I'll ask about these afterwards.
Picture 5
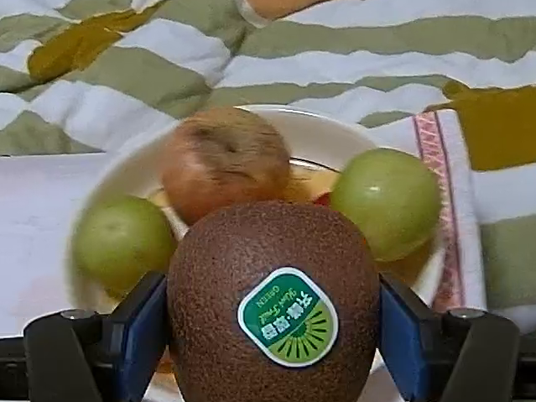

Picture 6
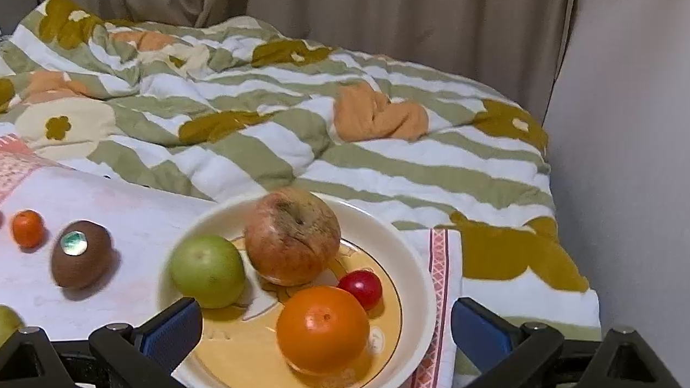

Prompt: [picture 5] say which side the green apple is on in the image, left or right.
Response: right

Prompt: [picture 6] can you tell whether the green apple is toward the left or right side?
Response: left

